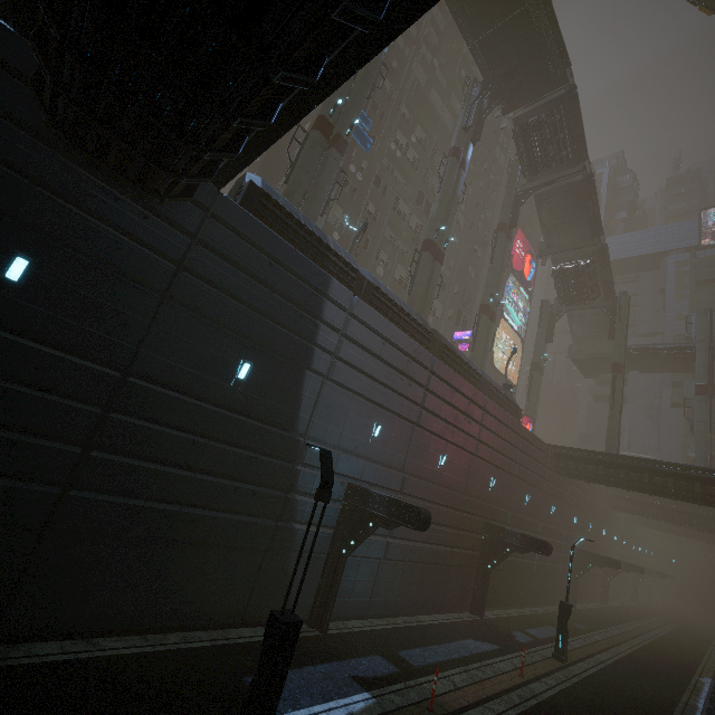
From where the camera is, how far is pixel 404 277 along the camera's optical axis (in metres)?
34.6

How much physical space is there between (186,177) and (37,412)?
6.11 meters

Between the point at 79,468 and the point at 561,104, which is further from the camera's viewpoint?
the point at 561,104

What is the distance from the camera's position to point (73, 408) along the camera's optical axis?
8227 mm

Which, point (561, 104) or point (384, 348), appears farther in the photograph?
point (561, 104)

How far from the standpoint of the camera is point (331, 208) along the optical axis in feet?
85.9

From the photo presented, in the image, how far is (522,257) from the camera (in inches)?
2009

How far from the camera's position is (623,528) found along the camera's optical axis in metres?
47.8

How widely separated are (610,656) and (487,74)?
1627 inches

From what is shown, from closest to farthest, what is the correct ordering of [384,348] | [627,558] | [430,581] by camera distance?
[384,348] < [430,581] < [627,558]

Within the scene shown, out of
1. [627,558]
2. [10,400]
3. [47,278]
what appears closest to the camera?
[10,400]

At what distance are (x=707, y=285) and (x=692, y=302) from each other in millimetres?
3322

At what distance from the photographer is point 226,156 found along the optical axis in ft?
24.1

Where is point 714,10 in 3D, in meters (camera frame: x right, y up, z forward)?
(27.46, 26.68, 27.50)

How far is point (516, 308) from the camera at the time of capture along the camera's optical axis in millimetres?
49438

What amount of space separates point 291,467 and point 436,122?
1648 inches

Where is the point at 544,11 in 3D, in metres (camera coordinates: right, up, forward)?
(13.27, 24.51, 25.34)

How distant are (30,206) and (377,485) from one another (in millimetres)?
13940

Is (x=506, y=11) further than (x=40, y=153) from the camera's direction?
Yes

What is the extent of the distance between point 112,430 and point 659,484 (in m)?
32.3

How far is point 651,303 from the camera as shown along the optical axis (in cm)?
5494

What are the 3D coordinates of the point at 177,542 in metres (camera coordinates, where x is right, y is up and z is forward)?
(-5.00, -5.12, 9.90)

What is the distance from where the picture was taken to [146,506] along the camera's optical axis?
9.22 metres
